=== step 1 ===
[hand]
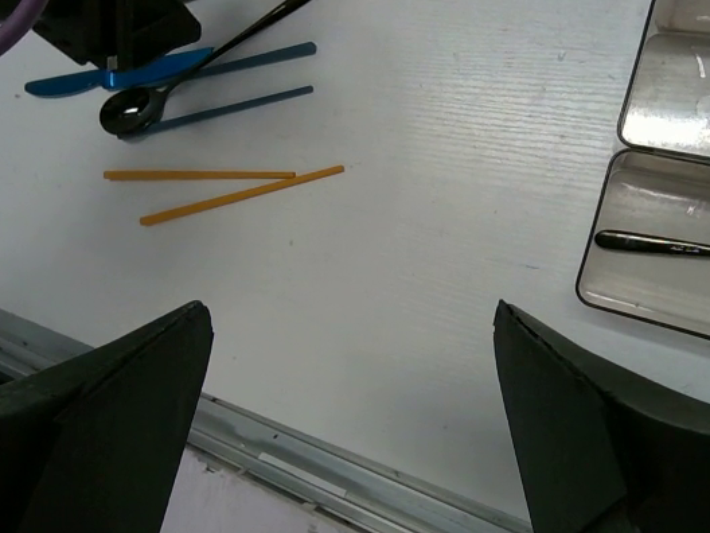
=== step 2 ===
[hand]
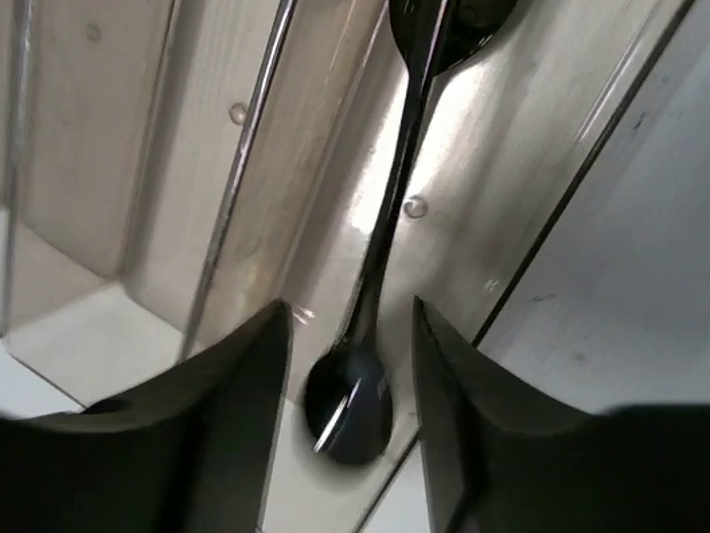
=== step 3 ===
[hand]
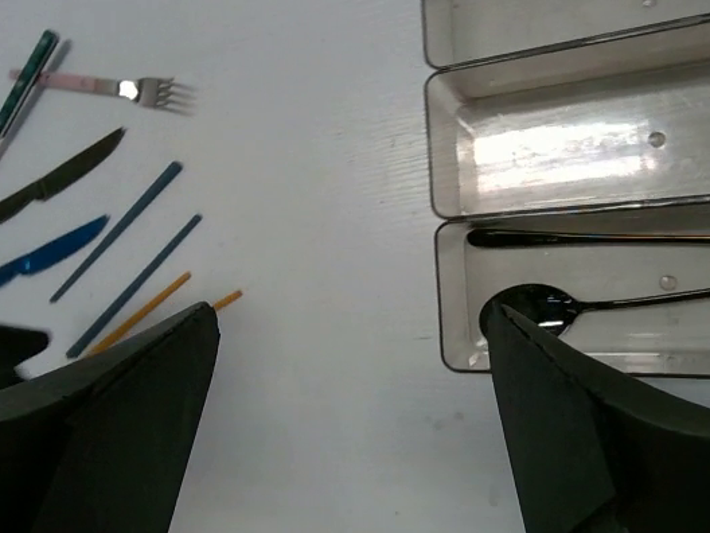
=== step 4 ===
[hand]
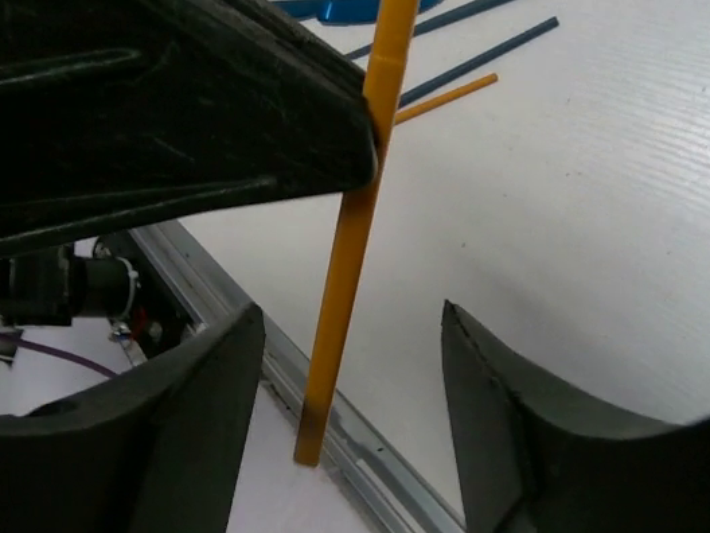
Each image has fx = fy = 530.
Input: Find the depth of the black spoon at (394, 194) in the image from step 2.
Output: 18.6 cm.
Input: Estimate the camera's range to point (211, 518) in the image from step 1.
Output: 42.4 cm.
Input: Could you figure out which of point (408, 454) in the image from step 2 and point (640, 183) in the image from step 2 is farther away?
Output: Point (408, 454) in the image from step 2.
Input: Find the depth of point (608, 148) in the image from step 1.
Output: 30.0 cm.
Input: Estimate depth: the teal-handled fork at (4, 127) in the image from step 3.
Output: 48.6 cm.
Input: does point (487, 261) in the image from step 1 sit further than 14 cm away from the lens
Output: Yep.
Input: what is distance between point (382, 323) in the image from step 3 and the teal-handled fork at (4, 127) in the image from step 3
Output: 40.0 cm.
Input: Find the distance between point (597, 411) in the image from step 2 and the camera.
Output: 18.9 cm.
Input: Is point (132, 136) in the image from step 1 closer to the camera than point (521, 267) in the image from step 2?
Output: Nope.
